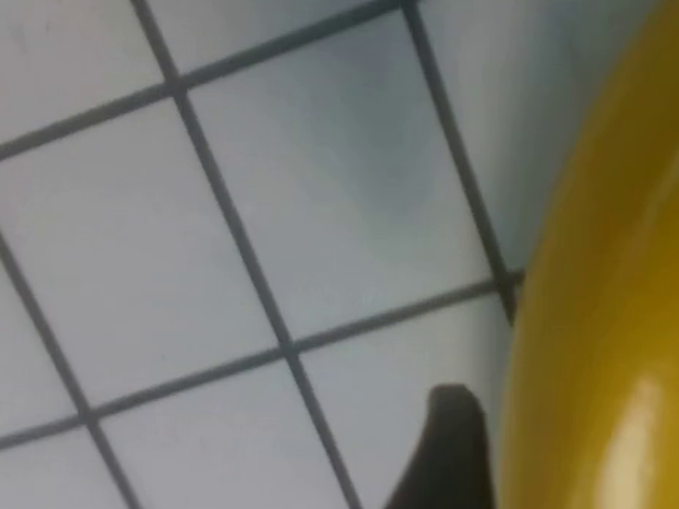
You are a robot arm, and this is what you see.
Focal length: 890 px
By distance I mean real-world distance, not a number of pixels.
* **est. distance the spot at pixel column 181, row 56 to the spot at pixel column 639, row 11:** 78 mm.
* **the spot at pixel column 193, row 49 camera distance:** 157 mm.
* **distance from the spot at pixel column 115, row 446 to the spot at pixel column 675, row 168:** 122 mm.
* **the spot at pixel column 181, row 56 camera range:** 158 mm.
* **deeper object, the spot at pixel column 115, row 446 vs the spot at pixel column 675, row 168:** The spot at pixel column 115, row 446.
* **range to the spot at pixel column 287, row 334:** 170 mm.
* **the spot at pixel column 639, row 11 camera distance:** 149 mm.
